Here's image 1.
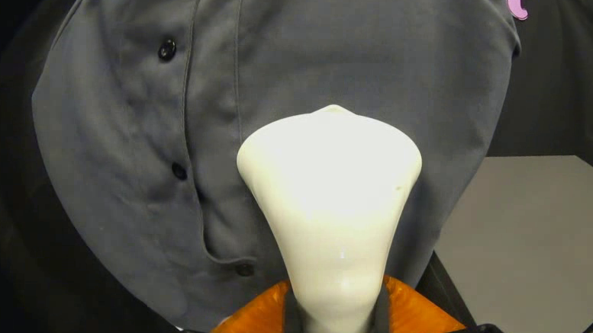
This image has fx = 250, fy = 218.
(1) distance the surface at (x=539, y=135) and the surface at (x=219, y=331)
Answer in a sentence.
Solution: My estimate is 62.7 inches.
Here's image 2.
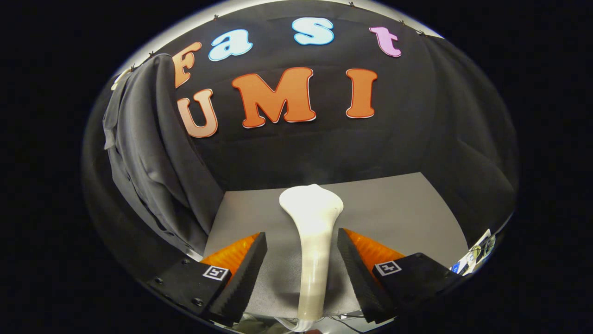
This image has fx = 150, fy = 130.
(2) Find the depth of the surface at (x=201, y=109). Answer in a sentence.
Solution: It's roughly 26.2 inches from the lens.
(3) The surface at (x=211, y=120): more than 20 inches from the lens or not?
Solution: Yes
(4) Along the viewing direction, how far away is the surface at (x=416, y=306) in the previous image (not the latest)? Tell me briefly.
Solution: Close to 3.7 inches.
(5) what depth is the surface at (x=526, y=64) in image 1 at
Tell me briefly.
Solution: Approximately 25.9 inches.
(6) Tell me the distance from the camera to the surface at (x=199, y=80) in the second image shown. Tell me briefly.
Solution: About 21.2 inches.
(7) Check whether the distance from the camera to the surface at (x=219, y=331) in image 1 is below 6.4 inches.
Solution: Yes
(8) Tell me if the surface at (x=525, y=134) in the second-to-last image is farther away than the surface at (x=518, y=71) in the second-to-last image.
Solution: Yes
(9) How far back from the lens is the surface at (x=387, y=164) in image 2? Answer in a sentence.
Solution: I'd estimate 40.1 inches.
